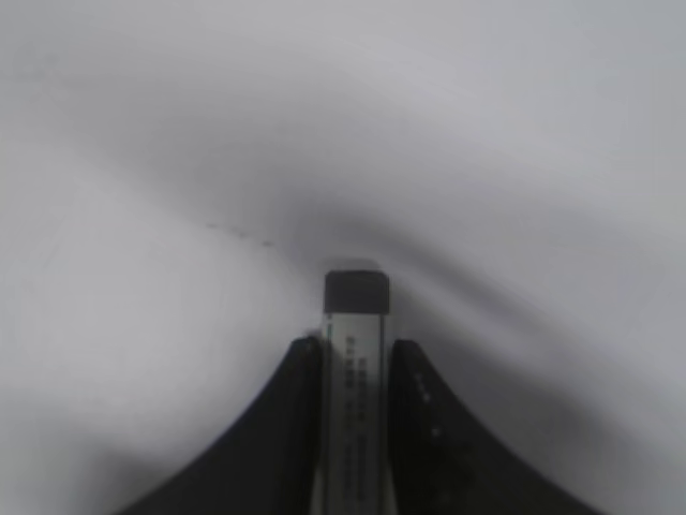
From the camera's point of view, which is nearer: point column 489, row 67 or the eraser at column 356, row 355?
A) the eraser at column 356, row 355
B) point column 489, row 67
-> A) the eraser at column 356, row 355
how far away is point column 620, row 68 from the camera in this shot
A) 14.0 cm
B) 9.2 cm
-> A) 14.0 cm
the depth at point column 30, row 234?
A) 6.3 cm
B) 3.3 cm
C) 23.2 cm
D) 12.1 cm
-> D) 12.1 cm
I want to know how far point column 55, row 160 is from the camera.
A) 20.2 cm
B) 4.6 cm
C) 7.6 cm
D) 12.4 cm
-> D) 12.4 cm
